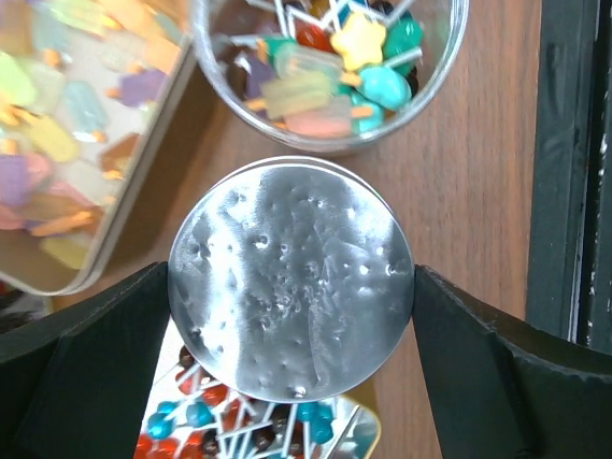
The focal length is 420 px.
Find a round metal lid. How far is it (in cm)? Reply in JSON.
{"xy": [292, 260], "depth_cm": 12.4}
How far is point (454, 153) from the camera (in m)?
0.22
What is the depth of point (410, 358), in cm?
22.8
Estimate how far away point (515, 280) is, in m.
0.22
